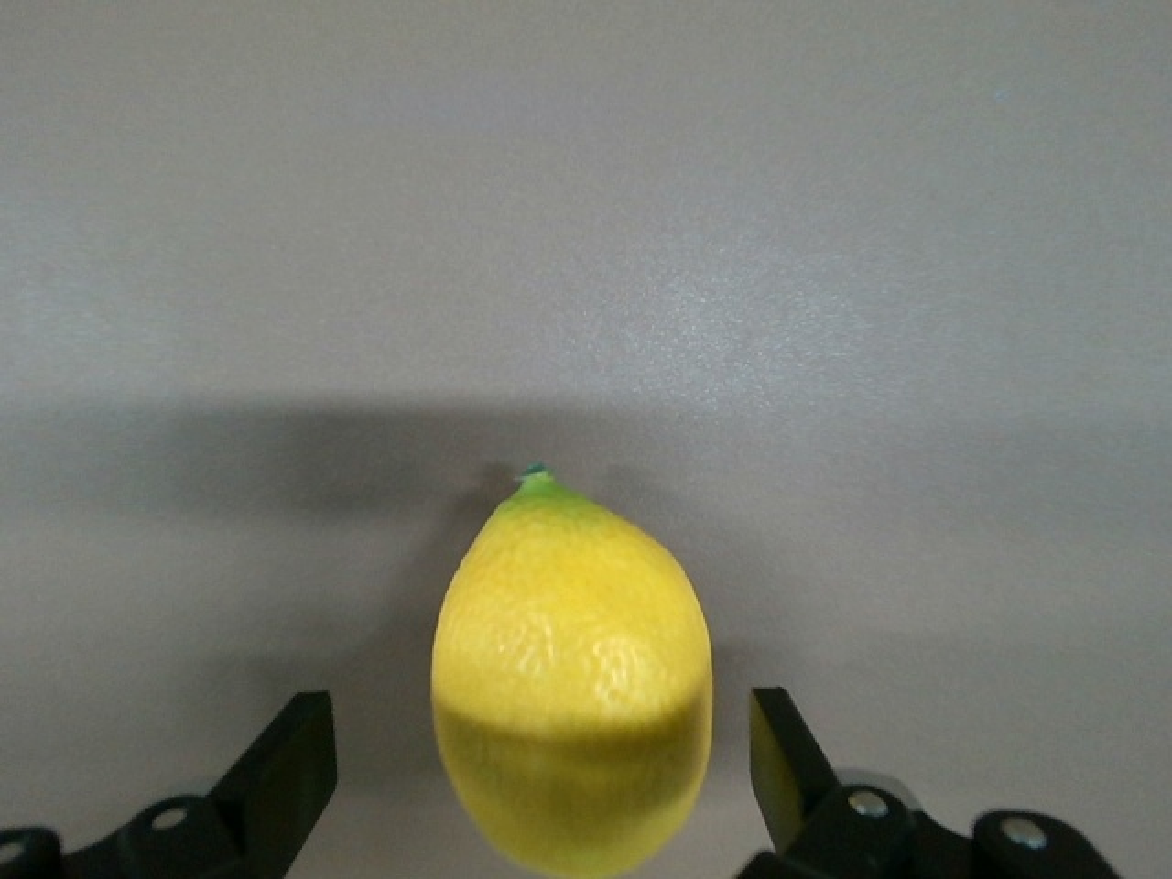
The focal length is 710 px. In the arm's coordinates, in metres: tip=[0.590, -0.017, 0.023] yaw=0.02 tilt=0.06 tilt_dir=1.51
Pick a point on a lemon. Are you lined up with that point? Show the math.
Lemon: pixel (570, 669)
Where the gripper would land: (544, 700)
Gap right in the image ≈ 0.007 m
Gap up in the image ≈ 0.019 m
Image right, in the arm's axes = (cos(yaw), sin(yaw)) = (cos(0.02), sin(0.02)) = (1.000, 0.020)
Image up, in the arm's axes = (-sin(yaw), cos(yaw)) = (-0.020, 1.000)
Move = gap right × image right + gap up × image up = 0.007 × (1.000, 0.020) + 0.019 × (-0.020, 1.000) = (0.007, 0.019) m
Goal = tip + move = (0.590, -0.017) + (0.007, 0.019) = (0.597, 0.002) m
Length of the move = √(0.007² + 0.019²) = 0.02025 m
Lined up (within 0.02 m)? 0.02025 ≥ 0.02, so no
